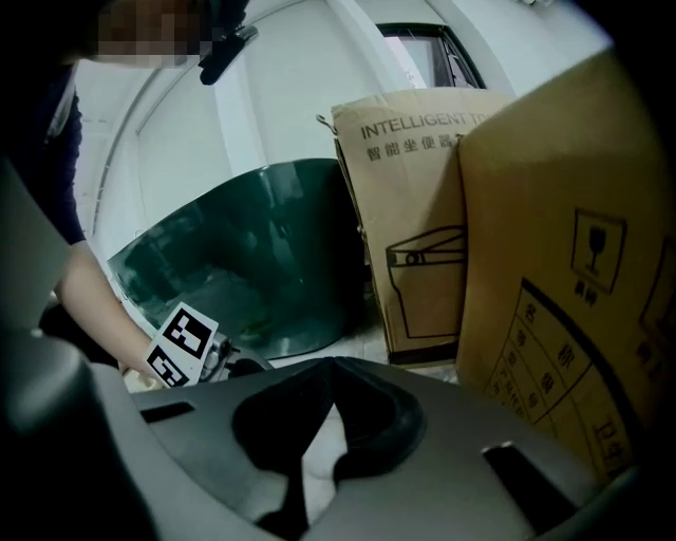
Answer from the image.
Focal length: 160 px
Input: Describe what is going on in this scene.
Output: A wide-angle view shows a large, glossy dark green tub-like object in a pale room, with cardboard boxes standing to its right. A person with a blurred face leans in from the left, with an arm reaching down near a black and white marker. Dark gripper parts fill the bottom of the view.
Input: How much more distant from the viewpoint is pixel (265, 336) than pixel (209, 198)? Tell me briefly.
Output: Compared with pixel (209, 198), pixel (265, 336) is farther from the lens by 17.9 cm.
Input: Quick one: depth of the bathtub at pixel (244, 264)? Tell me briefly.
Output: From the lens, the bathtub at pixel (244, 264) is about 32.1 cm away.
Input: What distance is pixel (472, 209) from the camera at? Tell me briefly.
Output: The distance from the camera to pixel (472, 209) is 16.2 cm.
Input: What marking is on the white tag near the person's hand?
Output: It has black and white square patterns, like fiducial markers.
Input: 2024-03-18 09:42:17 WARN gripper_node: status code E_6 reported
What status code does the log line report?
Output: E_6
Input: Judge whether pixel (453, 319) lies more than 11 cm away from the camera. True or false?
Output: True.
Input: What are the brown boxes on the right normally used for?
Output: Packing and shipping goods
